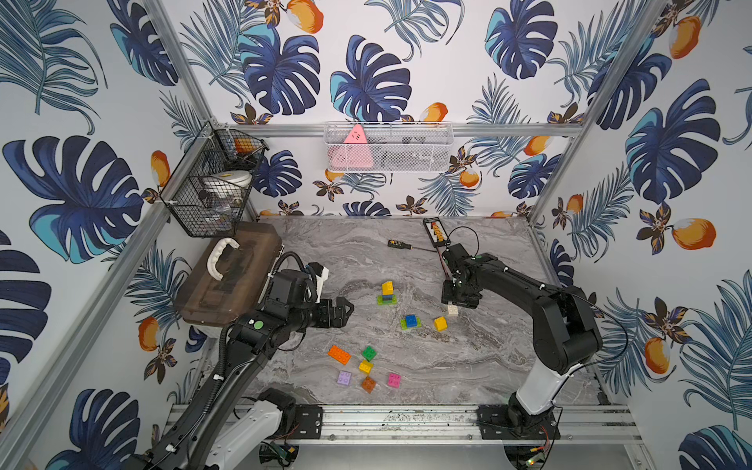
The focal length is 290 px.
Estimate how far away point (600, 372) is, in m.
0.892
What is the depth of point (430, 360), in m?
0.868
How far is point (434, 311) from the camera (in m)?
0.970
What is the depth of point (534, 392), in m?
0.607
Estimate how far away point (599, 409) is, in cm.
79.3
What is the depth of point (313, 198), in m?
1.207
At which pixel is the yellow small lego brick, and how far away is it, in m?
(388, 288), 0.917 m
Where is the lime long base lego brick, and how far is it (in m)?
(385, 299), 0.984 m
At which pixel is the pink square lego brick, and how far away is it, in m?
(394, 380), 0.817 m
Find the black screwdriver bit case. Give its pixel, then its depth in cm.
(435, 230), 116.8 cm
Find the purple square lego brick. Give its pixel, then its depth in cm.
(344, 377), 81.9 cm
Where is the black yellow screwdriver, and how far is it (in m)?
(400, 244), 1.115 m
